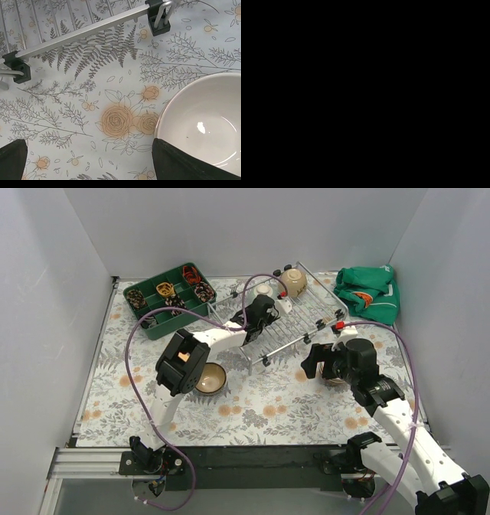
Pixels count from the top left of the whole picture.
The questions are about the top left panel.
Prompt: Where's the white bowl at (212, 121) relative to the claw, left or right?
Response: right

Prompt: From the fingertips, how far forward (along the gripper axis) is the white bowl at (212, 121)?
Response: 8.2cm

